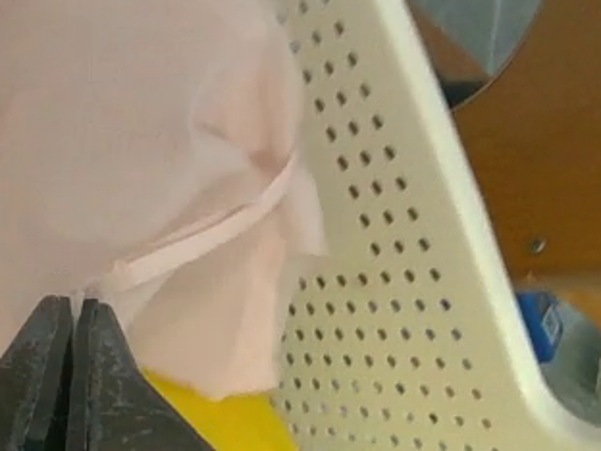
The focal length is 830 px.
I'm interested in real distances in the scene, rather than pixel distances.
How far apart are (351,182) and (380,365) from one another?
0.07 metres

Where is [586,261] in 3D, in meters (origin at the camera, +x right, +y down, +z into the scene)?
(0.084, 0.011, 0.277)

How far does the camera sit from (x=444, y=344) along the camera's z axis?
0.28 m

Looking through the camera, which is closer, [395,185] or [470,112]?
[395,185]

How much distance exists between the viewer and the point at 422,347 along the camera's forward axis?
0.928 feet

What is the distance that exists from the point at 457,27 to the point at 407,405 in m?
0.32

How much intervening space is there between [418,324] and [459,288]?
0.02m

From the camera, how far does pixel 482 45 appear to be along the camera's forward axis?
56.6 centimetres

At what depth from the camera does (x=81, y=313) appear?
0.13m

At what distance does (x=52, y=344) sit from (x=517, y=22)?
0.53 metres

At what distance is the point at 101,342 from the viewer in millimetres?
113

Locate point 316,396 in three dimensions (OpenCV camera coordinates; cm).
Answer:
(0.5, 6.3, 31.9)

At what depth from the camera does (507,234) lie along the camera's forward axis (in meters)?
0.30

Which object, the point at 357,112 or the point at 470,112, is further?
the point at 470,112

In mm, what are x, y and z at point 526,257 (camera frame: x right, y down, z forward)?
(71, 10, 290)

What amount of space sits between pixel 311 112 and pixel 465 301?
0.245ft

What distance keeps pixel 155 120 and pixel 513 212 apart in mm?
151

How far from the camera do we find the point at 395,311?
285 millimetres

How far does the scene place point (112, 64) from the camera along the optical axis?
0.19 metres

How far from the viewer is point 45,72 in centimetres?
19.1
